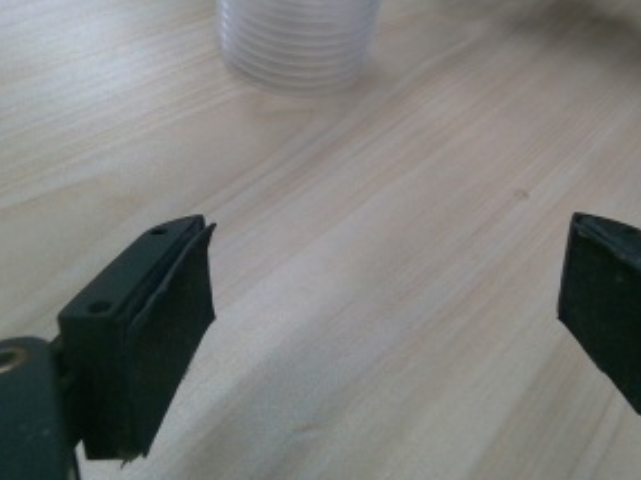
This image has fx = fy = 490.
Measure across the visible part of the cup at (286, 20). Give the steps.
Real size ≈ 6.5 cm
Opposite edges: (219, 20), (374, 20)
Apparent size = 374 − 219 = 155 px
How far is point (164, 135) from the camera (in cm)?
18.7
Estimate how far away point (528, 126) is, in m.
0.229
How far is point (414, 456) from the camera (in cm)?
13.3
